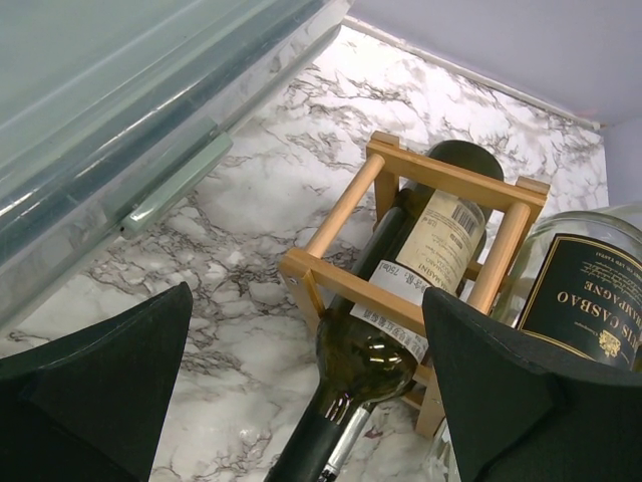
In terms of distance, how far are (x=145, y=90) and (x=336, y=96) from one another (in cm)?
34.4

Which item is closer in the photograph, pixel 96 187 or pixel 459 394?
pixel 459 394

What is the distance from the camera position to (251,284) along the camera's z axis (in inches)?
15.62

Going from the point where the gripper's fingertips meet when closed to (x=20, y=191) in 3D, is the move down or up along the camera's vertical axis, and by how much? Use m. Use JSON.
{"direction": "up", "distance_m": 0.038}

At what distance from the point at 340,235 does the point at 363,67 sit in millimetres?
222

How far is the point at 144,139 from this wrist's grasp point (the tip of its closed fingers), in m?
0.098

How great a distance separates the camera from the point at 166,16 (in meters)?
0.169

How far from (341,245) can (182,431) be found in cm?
24.6

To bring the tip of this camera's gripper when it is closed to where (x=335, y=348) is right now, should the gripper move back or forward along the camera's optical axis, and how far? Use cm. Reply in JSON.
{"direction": "forward", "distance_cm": 10.5}

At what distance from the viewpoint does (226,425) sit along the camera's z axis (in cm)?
37.0

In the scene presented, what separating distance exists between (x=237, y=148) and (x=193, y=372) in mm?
223

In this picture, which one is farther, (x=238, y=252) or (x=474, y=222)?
(x=238, y=252)

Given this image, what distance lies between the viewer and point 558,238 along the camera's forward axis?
0.851 ft

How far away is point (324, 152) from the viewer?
0.457m

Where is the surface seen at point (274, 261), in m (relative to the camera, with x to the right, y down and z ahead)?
(-0.052, 0.017, 0.412)

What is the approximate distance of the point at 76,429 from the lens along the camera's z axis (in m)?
0.082

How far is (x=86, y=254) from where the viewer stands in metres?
0.228

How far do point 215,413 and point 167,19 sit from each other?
0.324m

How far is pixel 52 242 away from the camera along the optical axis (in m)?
0.173

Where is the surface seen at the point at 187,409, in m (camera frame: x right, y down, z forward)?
(-0.125, 0.148, 0.354)

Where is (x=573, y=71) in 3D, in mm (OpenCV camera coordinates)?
(400, -279, 625)

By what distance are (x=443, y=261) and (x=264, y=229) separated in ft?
0.664

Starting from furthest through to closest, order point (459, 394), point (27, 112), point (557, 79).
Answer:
point (557, 79)
point (27, 112)
point (459, 394)

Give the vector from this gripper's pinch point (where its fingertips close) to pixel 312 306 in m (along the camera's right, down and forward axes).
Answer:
(-0.001, 0.023, 0.121)

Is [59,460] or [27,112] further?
[27,112]

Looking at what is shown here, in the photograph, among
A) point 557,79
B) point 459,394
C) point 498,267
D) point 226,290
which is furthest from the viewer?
point 557,79

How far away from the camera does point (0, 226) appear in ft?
0.450
